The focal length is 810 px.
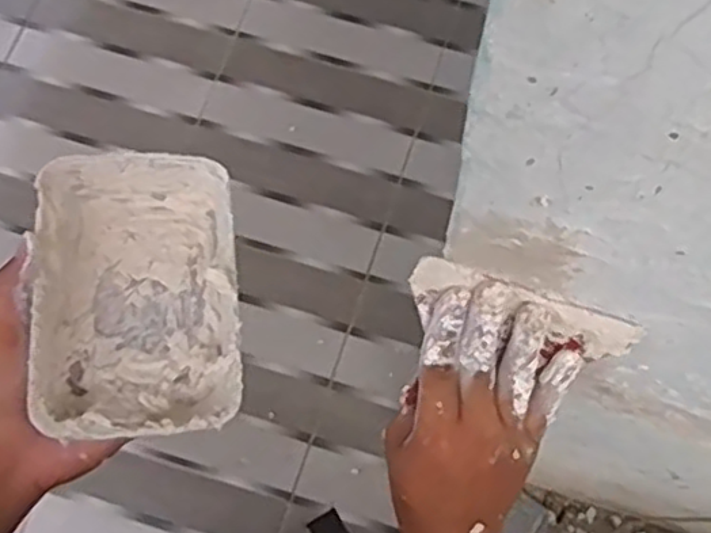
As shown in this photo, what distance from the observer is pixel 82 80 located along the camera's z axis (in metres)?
1.738

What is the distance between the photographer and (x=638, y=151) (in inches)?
9.71

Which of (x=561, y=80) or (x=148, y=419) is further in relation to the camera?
(x=148, y=419)

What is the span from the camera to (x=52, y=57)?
1752 mm

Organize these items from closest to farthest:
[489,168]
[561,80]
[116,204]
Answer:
1. [561,80]
2. [489,168]
3. [116,204]

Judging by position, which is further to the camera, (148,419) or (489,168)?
(148,419)

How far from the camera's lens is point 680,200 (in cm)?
27.1

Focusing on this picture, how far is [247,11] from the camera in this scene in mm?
1763

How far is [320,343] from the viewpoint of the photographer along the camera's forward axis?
4.948 ft

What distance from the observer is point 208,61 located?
67.93 inches

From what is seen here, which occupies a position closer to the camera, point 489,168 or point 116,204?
point 489,168

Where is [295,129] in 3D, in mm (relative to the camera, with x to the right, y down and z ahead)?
(-117, -277, 1667)

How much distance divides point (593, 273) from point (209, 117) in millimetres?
1423

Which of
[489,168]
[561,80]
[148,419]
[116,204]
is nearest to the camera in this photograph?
[561,80]

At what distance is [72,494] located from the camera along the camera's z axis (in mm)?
1416

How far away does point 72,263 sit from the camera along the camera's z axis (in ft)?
1.707

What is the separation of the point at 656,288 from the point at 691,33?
7.43 inches

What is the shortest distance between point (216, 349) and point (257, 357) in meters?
0.973

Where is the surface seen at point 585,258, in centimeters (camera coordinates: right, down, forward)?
(10.1, -0.3, 34.7)

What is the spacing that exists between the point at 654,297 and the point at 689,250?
6.8 cm

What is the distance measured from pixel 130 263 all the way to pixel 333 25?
131.2cm

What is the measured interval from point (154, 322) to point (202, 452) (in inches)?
38.29

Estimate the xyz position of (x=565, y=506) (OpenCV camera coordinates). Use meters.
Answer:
(0.379, 0.430, 1.426)
